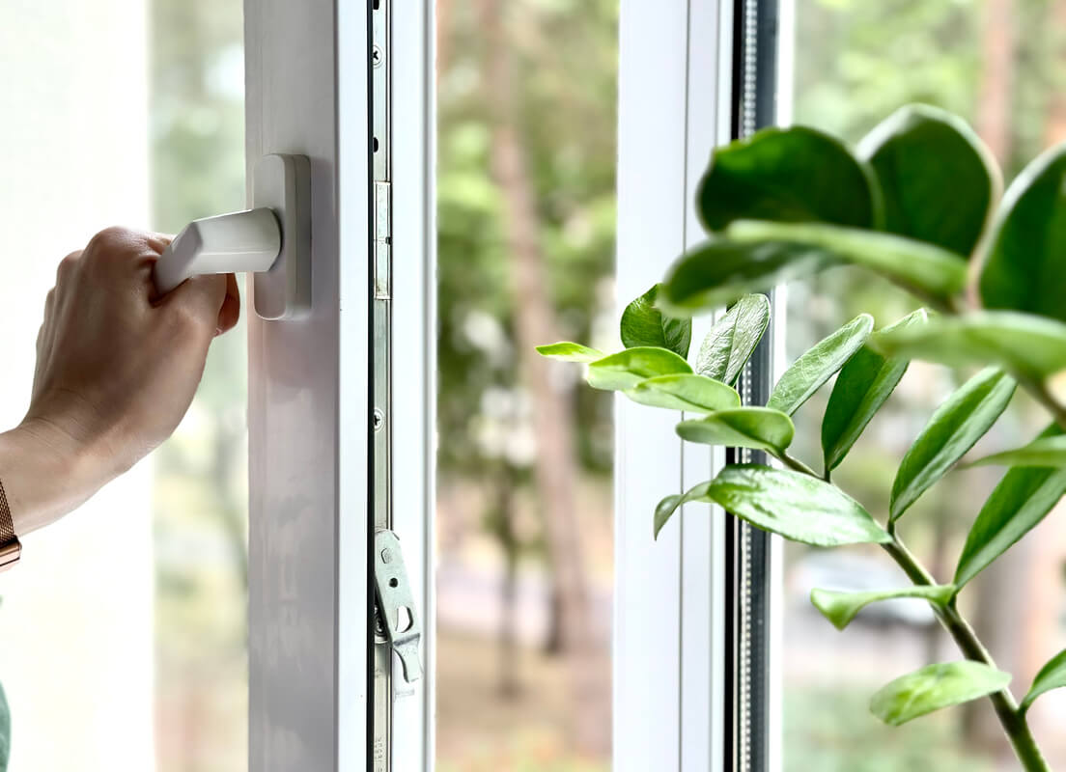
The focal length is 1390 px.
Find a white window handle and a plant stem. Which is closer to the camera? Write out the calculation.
White window handle: pixel (255, 242), depth ≈ 62.3 cm
Plant stem: pixel (965, 636), depth ≈ 45.1 cm
Depths: 45.1 < 62.3
Closer to the camera: plant stem
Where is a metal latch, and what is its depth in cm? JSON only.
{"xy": [397, 603], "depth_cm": 66.3}
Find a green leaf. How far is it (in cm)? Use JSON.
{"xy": [862, 253], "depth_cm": 35.5}
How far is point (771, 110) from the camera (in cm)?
76.2
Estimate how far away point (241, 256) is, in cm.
61.7
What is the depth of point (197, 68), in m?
0.790
